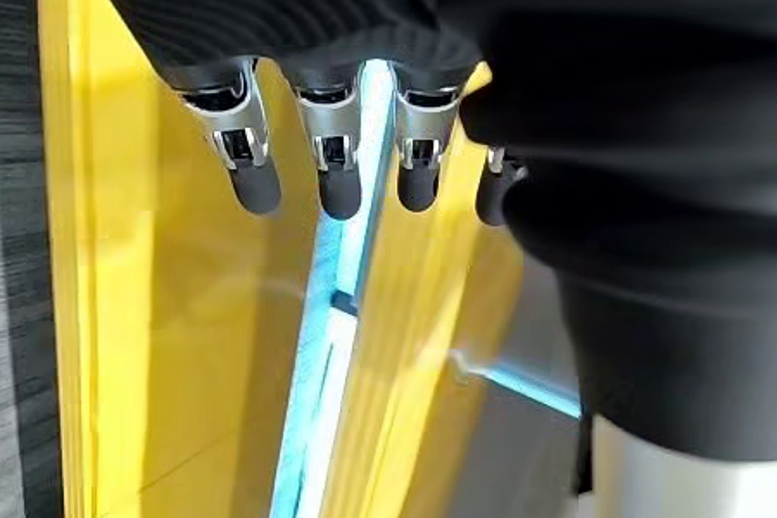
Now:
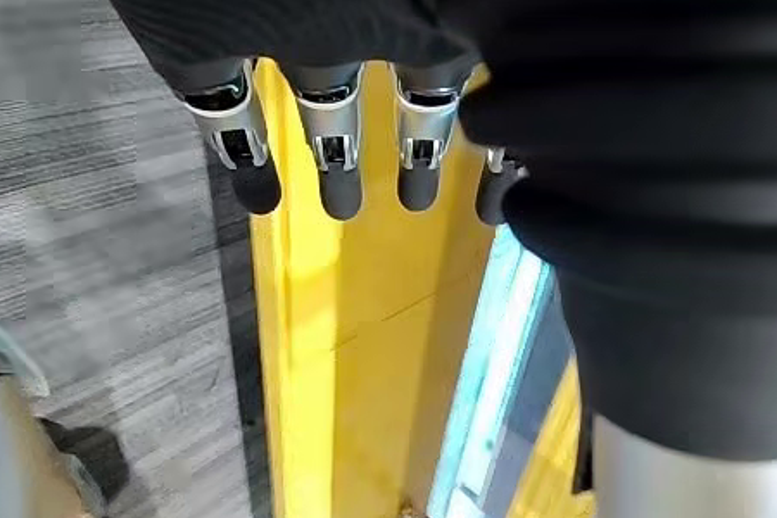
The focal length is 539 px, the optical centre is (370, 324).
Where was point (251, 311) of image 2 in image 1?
[51, 459]
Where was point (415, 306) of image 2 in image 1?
[221, 441]
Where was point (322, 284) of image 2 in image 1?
[128, 435]
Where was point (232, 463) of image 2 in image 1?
out of view
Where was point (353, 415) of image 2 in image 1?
out of view
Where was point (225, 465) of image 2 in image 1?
out of view
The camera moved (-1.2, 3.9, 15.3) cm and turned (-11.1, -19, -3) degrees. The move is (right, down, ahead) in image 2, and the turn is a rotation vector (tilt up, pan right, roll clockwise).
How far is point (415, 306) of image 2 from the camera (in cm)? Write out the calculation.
Match in image 1: (221, 441)
Lens distortion: small
Without the rotation = (221, 441) rotated by (11.1, 19, 3) degrees = (402, 329)
Parallax in y = 329 − 306 = 23 px
Pixels from centre = 329 − 324 = 5 px
Depth = (focal length × move down − pixels from centre × move ahead) ÷ parallax = (539 × 3.9 − 5 × 15.3) ÷ 23 = (2102.1 − 76.5) ÷ 23 = 2025.6 ÷ 23 = 88.1 cm
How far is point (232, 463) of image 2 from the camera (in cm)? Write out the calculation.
Match in image 1: out of view, so can't triangulate
Depth by eye ≈ 110.3 cm
